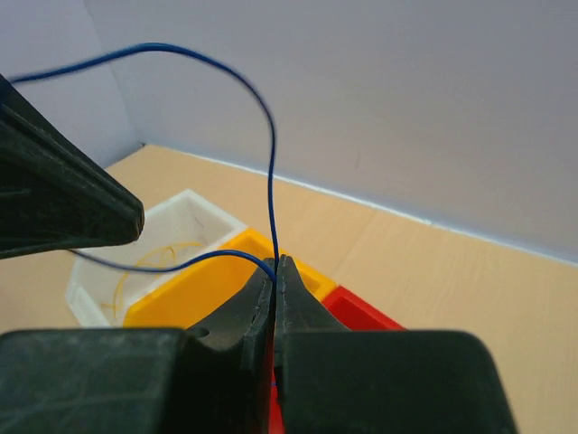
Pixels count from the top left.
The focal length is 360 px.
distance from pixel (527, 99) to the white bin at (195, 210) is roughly 37 cm
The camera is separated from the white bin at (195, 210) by 44 cm.
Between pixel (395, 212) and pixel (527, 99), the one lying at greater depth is pixel (395, 212).
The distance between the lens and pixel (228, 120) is 59 cm.
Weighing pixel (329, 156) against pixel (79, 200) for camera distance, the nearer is pixel (79, 200).
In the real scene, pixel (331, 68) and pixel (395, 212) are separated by 21 cm, point to point.
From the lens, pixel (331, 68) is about 43 cm away.
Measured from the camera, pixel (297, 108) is 50 cm away.
